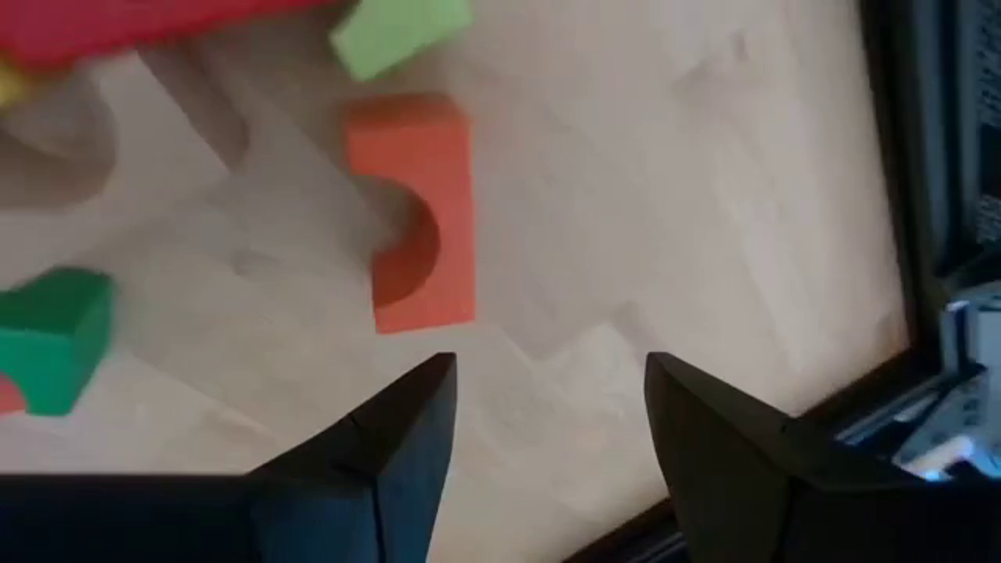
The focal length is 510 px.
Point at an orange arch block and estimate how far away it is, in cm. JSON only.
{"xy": [404, 130], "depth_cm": 11.5}
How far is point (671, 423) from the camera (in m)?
0.090
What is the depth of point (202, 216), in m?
0.143
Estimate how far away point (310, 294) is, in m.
0.166
